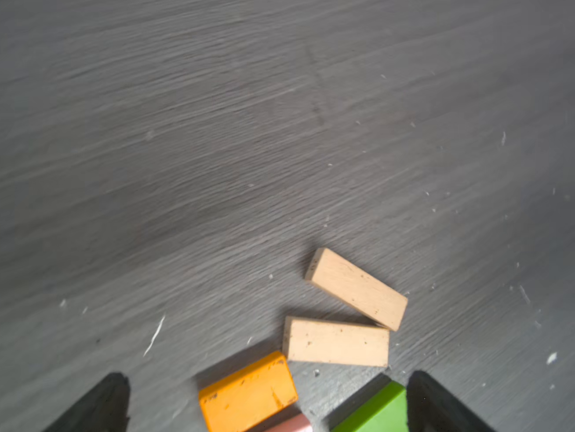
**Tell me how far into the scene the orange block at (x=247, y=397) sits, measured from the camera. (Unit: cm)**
About 18.2 centimeters from the camera.

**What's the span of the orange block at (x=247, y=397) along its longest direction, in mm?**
I make the orange block at (x=247, y=397) about 58 millimeters.

